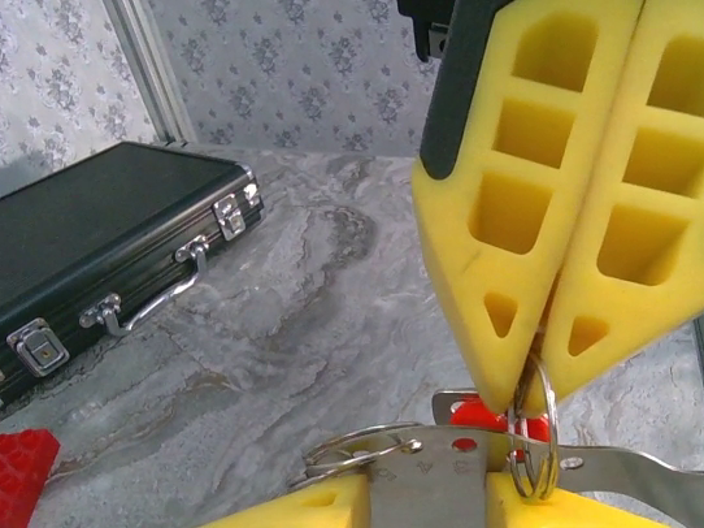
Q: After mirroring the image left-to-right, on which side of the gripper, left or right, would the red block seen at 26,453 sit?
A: right
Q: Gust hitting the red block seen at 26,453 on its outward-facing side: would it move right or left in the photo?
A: right
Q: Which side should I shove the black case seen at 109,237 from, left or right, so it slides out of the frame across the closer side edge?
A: right
